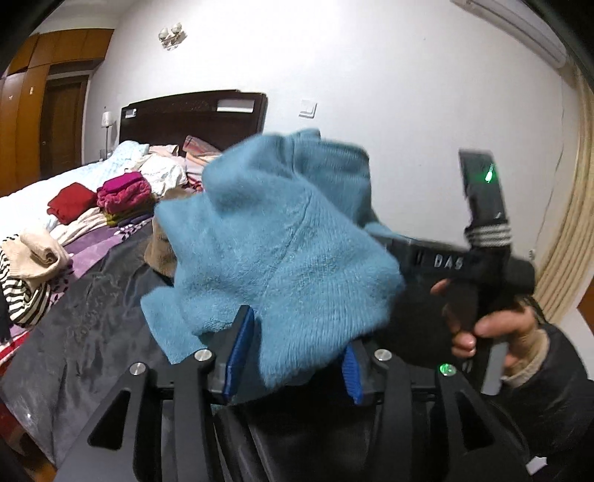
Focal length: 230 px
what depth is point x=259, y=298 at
11.5cm.
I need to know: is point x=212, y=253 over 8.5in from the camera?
No.
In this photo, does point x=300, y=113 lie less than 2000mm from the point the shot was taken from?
Yes.
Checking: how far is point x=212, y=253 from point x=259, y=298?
3.9cm.
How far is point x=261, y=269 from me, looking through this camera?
11.6cm.
